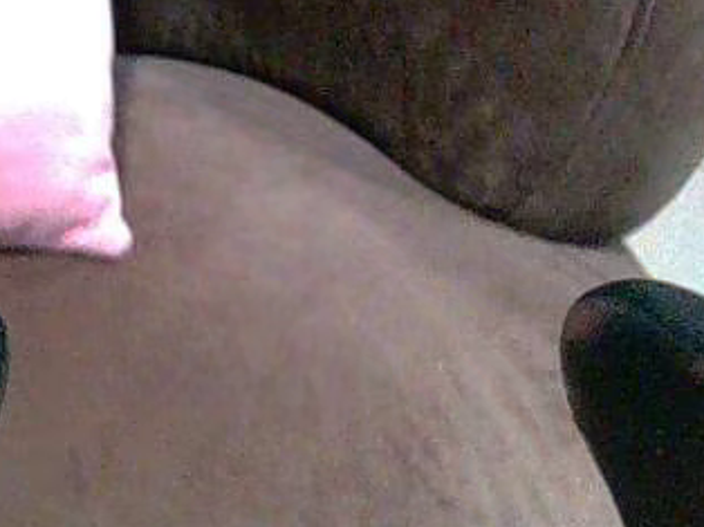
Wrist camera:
If I'm looking through this camera, how far away is the point at (671, 25)?
48.2 cm
Between the point at (187, 124) and the point at (90, 250), how far is it?
15.6 cm
Estimate the camera's range to the point at (90, 250).
43.2 cm
What is the distance between the camera and the point at (149, 400)?
38.3 cm
Measure the point at (671, 25) to the point at (48, 236), straight line.
32.5 cm
From this vantage point, how far off is the point at (310, 259)?
47.9 cm
Of the point at (422, 288) and the point at (48, 236), which is a longer way from the camera?
the point at (422, 288)
Guess how far the point at (187, 124) is from the lens.
56.3 cm
